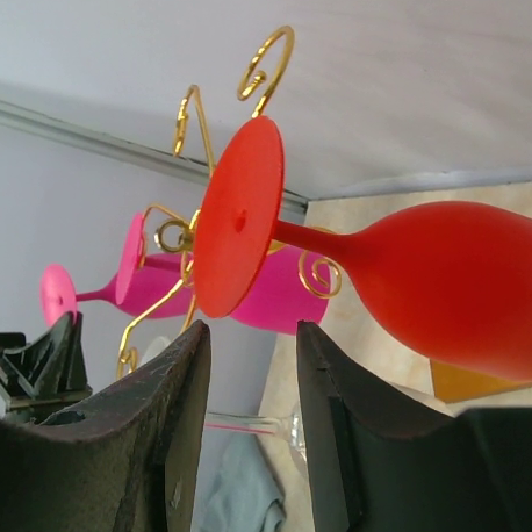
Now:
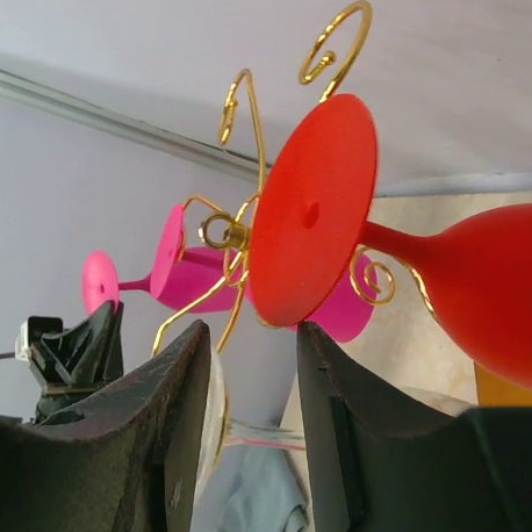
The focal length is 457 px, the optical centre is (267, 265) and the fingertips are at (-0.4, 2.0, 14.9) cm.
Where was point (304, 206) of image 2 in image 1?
[235, 213]
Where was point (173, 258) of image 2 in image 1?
[135, 265]
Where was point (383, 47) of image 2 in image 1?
[324, 60]
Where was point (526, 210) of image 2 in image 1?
[433, 208]
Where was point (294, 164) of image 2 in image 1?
[226, 176]
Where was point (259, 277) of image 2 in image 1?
[201, 279]
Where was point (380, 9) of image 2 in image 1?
[315, 29]
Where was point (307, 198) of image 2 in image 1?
[237, 206]
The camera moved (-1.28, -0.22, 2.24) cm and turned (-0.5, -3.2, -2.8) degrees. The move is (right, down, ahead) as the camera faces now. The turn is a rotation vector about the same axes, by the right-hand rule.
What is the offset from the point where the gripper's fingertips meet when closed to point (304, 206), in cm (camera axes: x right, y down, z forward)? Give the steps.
In image 1: (235, 213)
Lens distortion: small
Corrected for the turn = (235, 213) rotated by (0.5, 3.2, 2.8) degrees = (263, 208)
Parallax in x = 263 - 304 = -41 px
Pixels from centre = 263 - 267 = -4 px
Depth = (focal length * move right - pixels from centre * move ahead) / parallax = (457 * (-1.28) - (-4) * 2.24) / (-41) = (-584.96 - (-8.96)) / (-41) = -576 / (-41) = 14.0 cm
Right of the camera = (x - centre x) * depth / focal length = (304 - 267) * 14.0 / 457 = 1.1 cm
Down from the camera = (y - centre y) * depth / focal length = (206 - 265) * 14.0 / 457 = -1.8 cm
From the fingertips = (right, down, depth) - fingertips = (1.1, -1.8, 14.0) - (-0.4, 2.0, 14.9) = (1.5, -3.8, -0.9) cm
Between the fingers? no
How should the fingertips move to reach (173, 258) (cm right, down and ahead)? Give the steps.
In image 1: (135, 265)
Lens distortion: small
Corrected for the turn = (135, 265) rotated by (0.5, 3.2, 2.8) degrees = (162, 255)
Parallax in x = 162 - 173 = -11 px
Pixels from centre = 162 - 267 = -105 px
Depth = (focal length * move right - pixels from centre * move ahead) / parallax = (457 * (-1.28) - (-105) * 2.24) / (-11) = (-584.96 - (-235.2)) / (-11) = -349.76 / (-11) = 31.8 cm
Right of the camera = (x - centre x) * depth / focal length = (173 - 267) * 31.8 / 457 = -6.5 cm
Down from the camera = (y - centre y) * depth / focal length = (258 - 265) * 31.8 / 457 = -0.5 cm
From the fingertips = (right, down, depth) - fingertips = (-6.5, -0.5, 31.8) - (-0.4, 2.0, 14.9) = (-6.1, -2.5, 16.9) cm
Between the fingers? no
